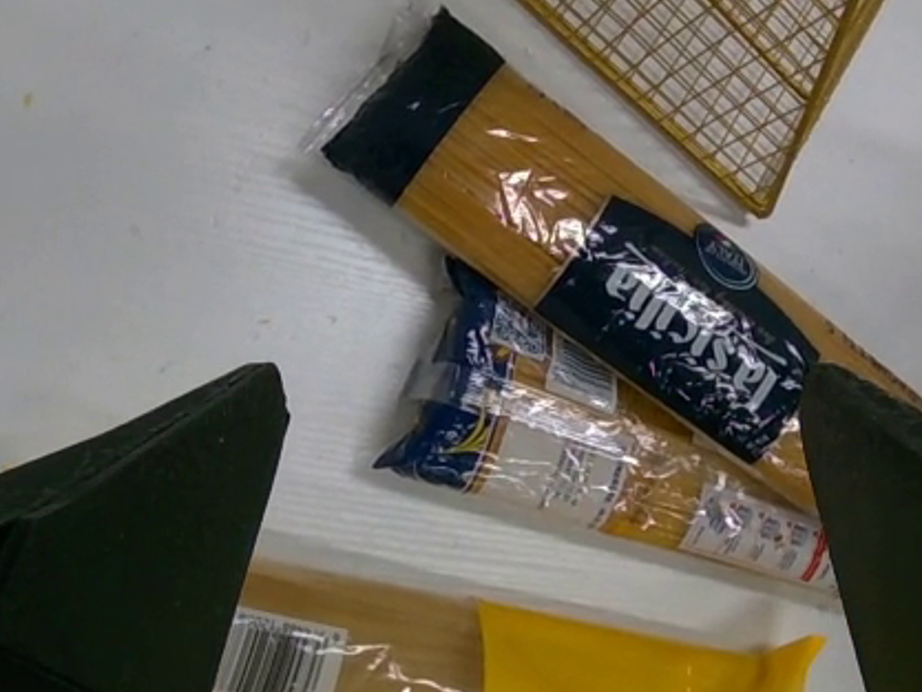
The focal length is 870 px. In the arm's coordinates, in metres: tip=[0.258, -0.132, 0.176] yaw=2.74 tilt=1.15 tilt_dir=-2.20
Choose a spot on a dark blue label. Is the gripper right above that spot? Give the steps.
Dark blue label: at (664, 301)
Where the gripper would land: (336, 426)
Offset right in the image ≈ 0.107 m
Offset up in the image ≈ 0.043 m
Image right, in the arm's axes = (cos(yaw), sin(yaw)) = (cos(2.74), sin(2.74)) = (-0.920, 0.391)
Image up, in the arm's axes = (-sin(yaw), cos(yaw)) = (-0.391, -0.920)
Move = offset right * image right + offset up * image up = 0.107 * (-0.920, 0.391) + 0.043 * (-0.391, -0.920) = (-0.115, 0.002) m
Goal = tip + move = (0.258, -0.132) + (-0.115, 0.002) = (0.143, -0.130) m
Length of the move = sqrt((-0.115)^2 + 0.002^2) = 0.115 m
Lined up (within 0.02 m)? 0.115 >= 0.02, so no
